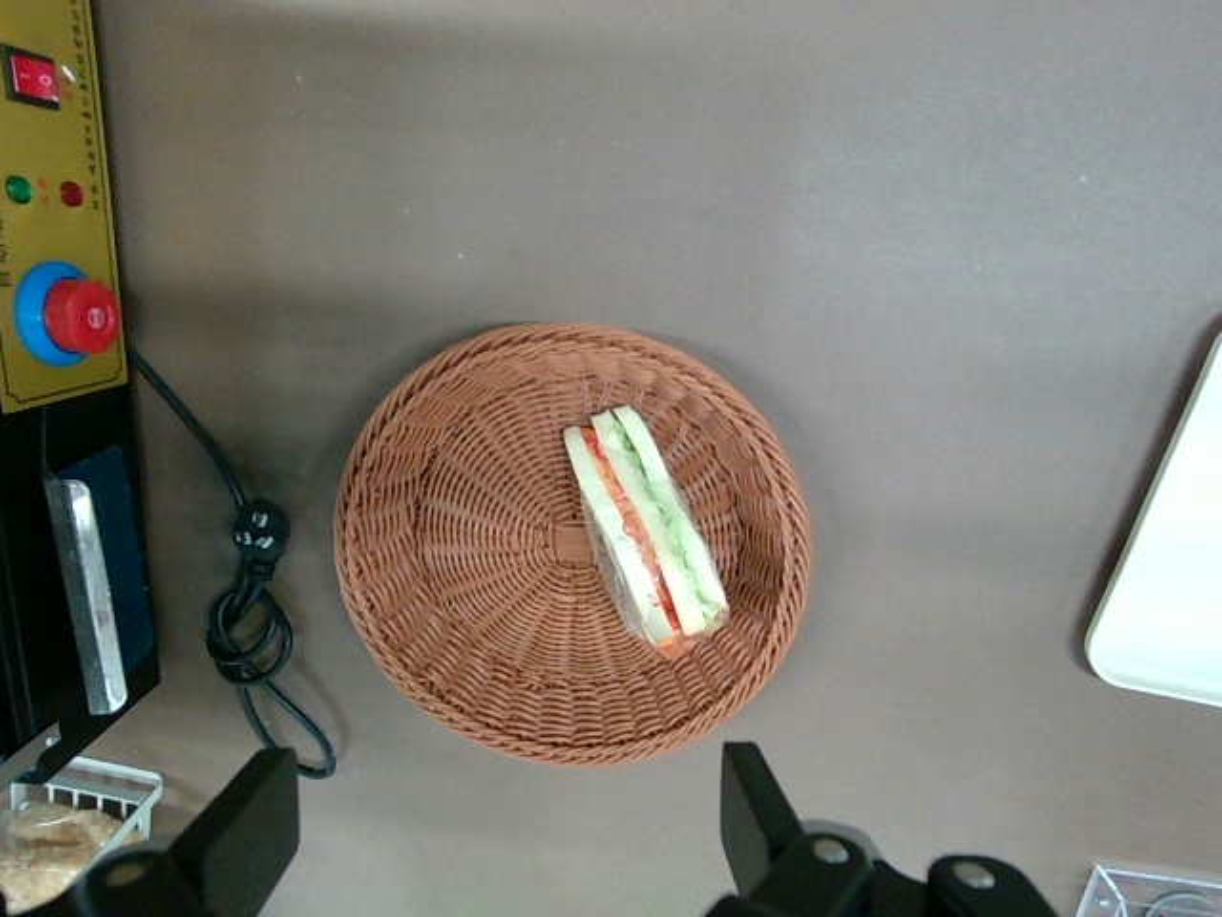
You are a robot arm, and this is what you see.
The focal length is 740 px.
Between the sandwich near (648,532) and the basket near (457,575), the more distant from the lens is the basket.
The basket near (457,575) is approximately 0.29 meters in width.
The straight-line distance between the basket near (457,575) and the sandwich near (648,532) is 0.17 meters.
